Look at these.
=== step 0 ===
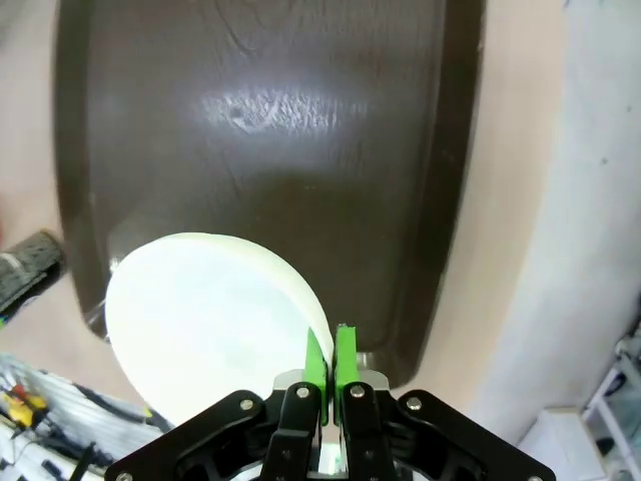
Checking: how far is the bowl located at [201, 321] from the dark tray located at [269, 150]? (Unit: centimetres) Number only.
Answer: 11.2
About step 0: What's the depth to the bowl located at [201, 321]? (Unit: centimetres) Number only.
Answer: 16.7
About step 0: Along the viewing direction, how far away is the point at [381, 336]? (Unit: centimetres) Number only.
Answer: 26.1
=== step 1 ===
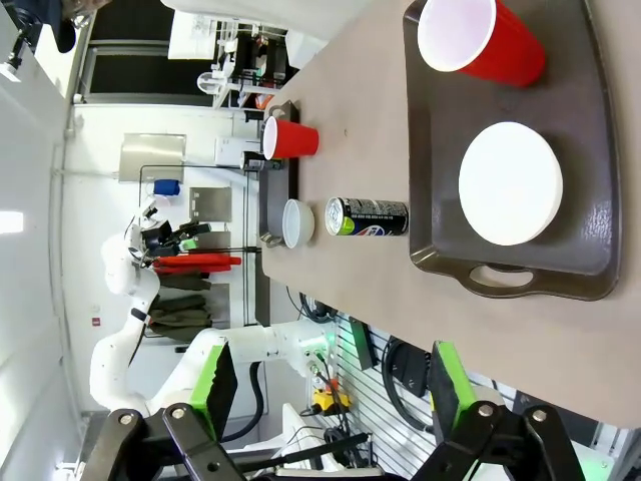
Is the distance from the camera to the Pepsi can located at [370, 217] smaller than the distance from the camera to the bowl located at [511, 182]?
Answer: No.
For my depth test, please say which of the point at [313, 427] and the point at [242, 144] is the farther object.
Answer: point at [242, 144]
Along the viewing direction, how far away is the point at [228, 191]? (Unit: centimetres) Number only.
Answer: 374.0
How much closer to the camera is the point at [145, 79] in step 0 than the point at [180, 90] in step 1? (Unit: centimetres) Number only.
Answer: 341.1
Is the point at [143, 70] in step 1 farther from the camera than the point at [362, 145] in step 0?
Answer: Yes.
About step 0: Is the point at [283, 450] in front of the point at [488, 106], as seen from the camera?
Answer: Yes.
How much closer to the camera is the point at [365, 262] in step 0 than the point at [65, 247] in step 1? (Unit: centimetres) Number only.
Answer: 302.5
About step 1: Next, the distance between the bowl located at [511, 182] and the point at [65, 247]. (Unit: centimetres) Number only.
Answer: 410.4
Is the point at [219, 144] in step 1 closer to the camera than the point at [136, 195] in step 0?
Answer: No.
